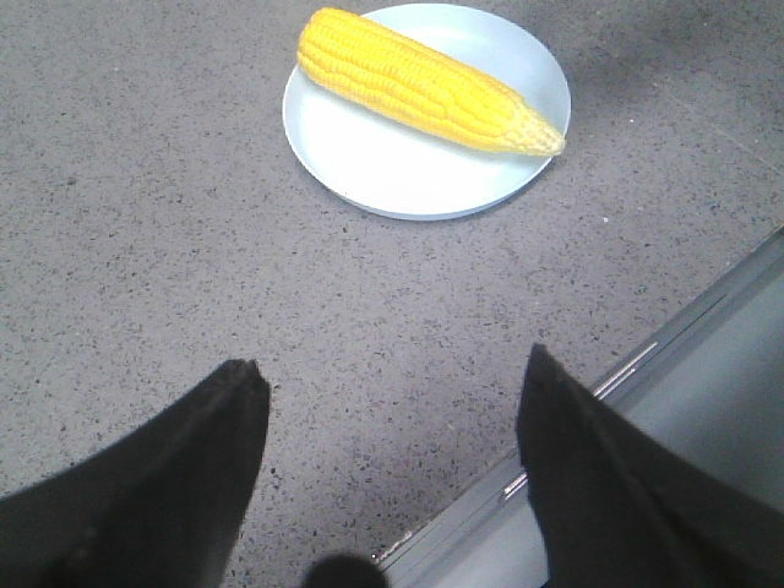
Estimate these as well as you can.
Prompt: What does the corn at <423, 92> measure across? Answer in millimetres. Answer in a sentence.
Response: The width of the corn at <423, 92> is 48 millimetres.

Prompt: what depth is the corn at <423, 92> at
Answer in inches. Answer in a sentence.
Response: The corn at <423, 92> sits 14.0 inches from the camera.

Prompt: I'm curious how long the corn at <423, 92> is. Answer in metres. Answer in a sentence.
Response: A ruler laid along the corn at <423, 92> would read about 0.178 metres.

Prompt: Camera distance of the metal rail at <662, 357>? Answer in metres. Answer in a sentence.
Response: In camera coordinates, the metal rail at <662, 357> has a depth of 0.313 metres.

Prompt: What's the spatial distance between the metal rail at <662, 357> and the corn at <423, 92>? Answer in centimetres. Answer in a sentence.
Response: The metal rail at <662, 357> and the corn at <423, 92> sit about 19.8 centimetres from each other.

